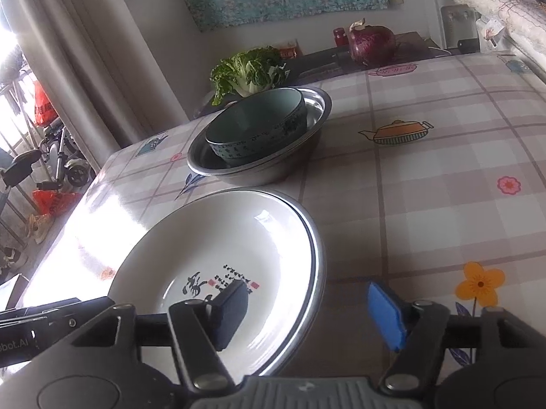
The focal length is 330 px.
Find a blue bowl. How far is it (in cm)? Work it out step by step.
Position in the image: (284, 123)
Endpoints: (210, 146), (305, 105)
Size in pixels = √((305 - 210)² + (146 - 105)²) = 103 px
Physical size ≈ 10.4 cm
Distance = focal length × physical size / size in pixels = 330 × 10.4 / 103 = 33.3 cm
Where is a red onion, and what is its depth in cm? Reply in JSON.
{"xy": [373, 43], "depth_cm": 54.1}
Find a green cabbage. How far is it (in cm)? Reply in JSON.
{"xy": [254, 70], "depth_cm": 60.8}
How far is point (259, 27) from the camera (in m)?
1.834
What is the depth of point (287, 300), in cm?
21.1
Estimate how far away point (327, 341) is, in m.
0.197
